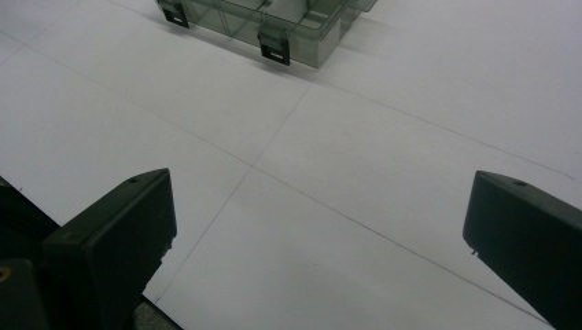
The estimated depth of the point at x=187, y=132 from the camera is 0.241 meters.
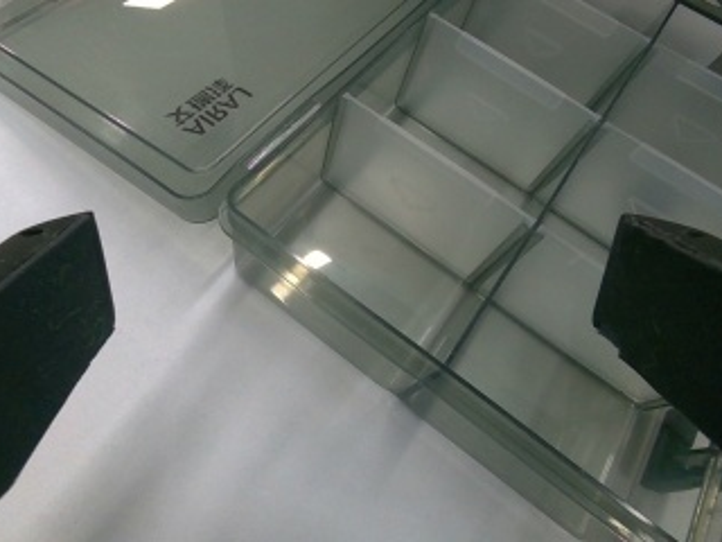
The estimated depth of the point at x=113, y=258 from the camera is 0.146 meters.
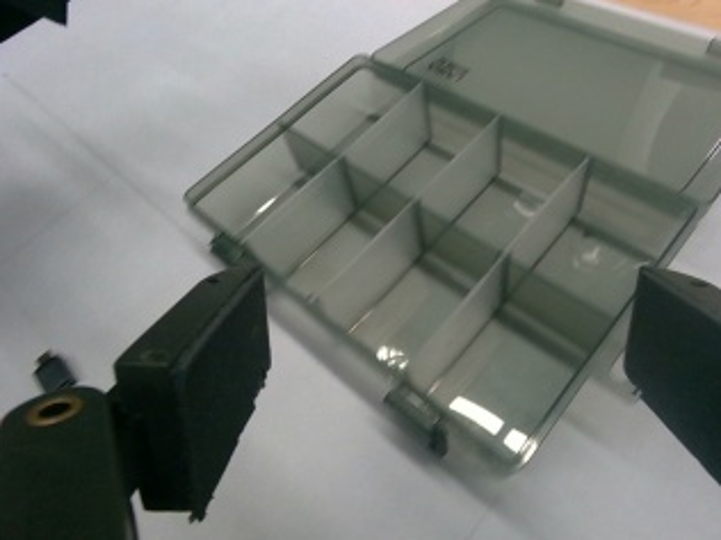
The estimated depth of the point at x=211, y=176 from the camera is 0.256 meters.
